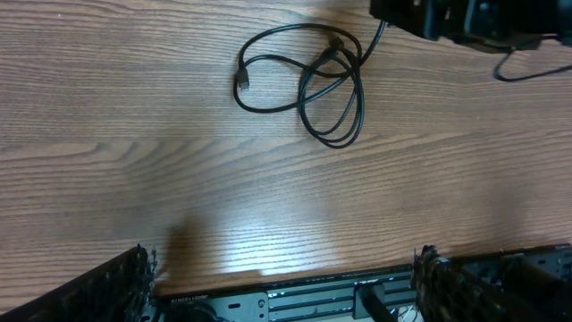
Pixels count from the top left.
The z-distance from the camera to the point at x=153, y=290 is 378mm.
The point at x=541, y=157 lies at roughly 477mm from the camera.
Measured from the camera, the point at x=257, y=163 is 380mm away.
